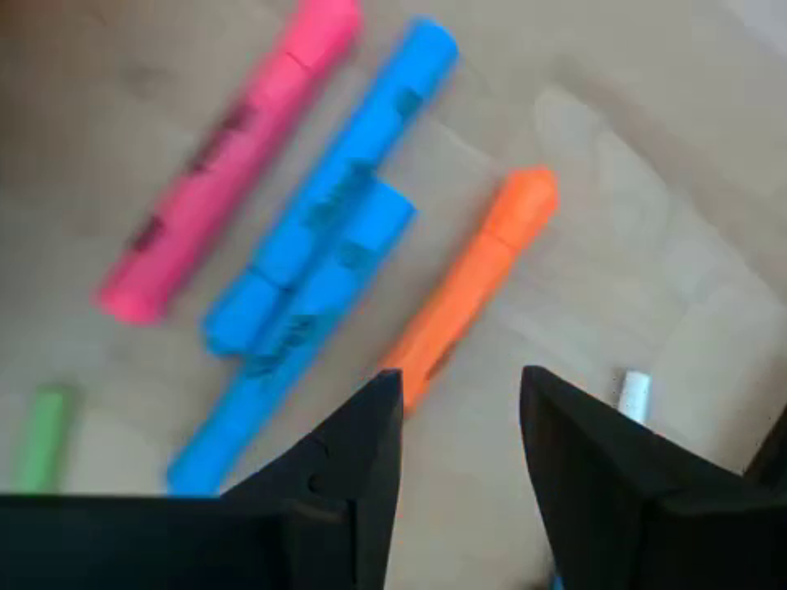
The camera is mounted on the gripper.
[request] Gripper-to-pink marker near <228, 151> alignment offset, please. No need to be exact.
[reply] Approximately 65 millimetres to the left and 41 millimetres up.
[request] The orange marker near <473, 281>: left or right of the hand?
[reply] The answer is right.
[request] Quick check: fingertips to the pink marker near <228, 151>, along the approach axis, how far? No need to be exact.
[reply] It's 73 millimetres.
[request] Along the approach direction, how far must the gripper still advance to reach the orange marker near <473, 281>? No need to be exact.
[reply] 74 millimetres along the approach axis.
